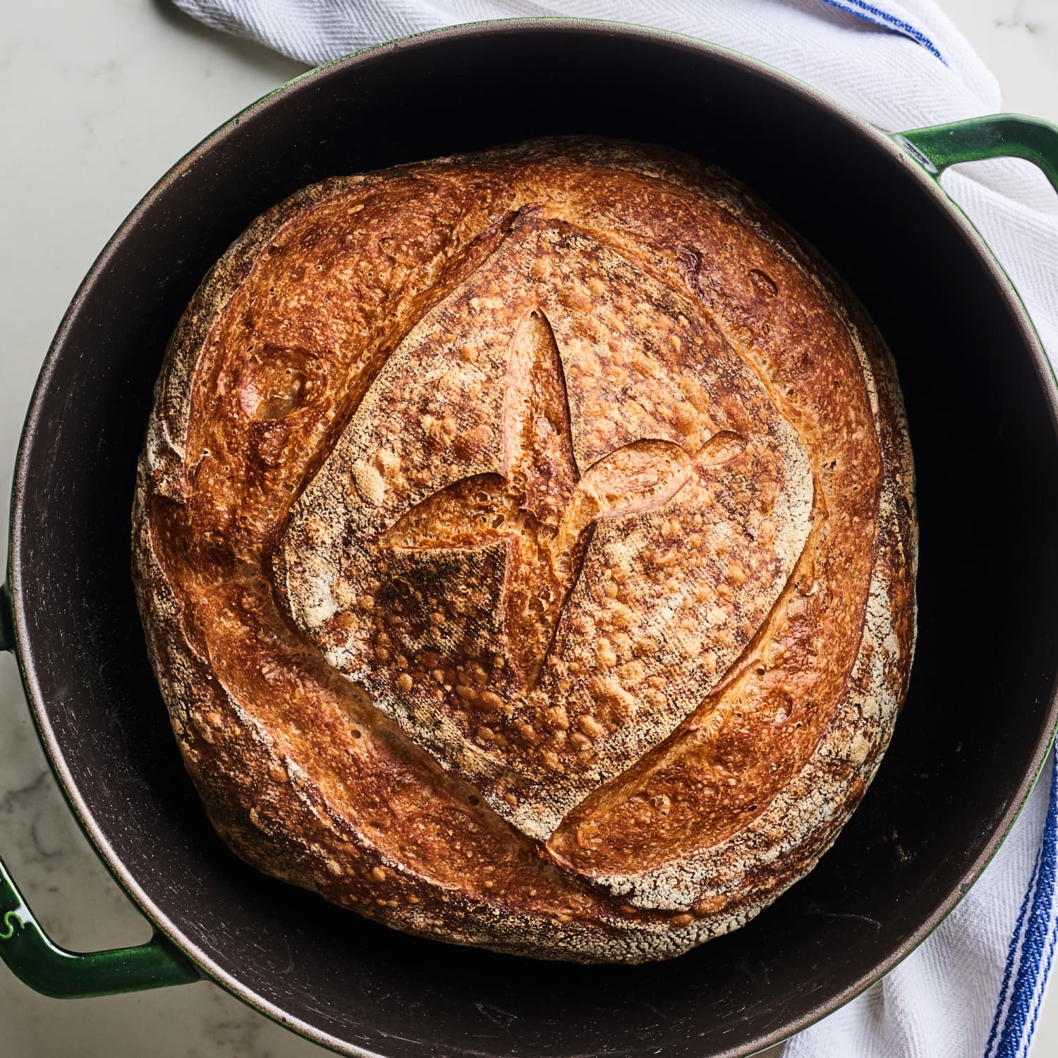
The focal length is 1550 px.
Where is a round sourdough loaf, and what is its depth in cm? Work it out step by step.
Position in the image: (527, 550)
Edge pixels: (425, 163), (635, 956)
Apparent size = sqrt((635 - 425)^2 + (956 - 163)^2) = 820 px
Real size: about 23.0 cm
Depth = focal length * real size / apparent size = 1550 * 23.0 / 820 = 43.5 cm
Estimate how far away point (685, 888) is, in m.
0.442
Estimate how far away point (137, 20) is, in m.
0.513
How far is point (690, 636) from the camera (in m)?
0.422
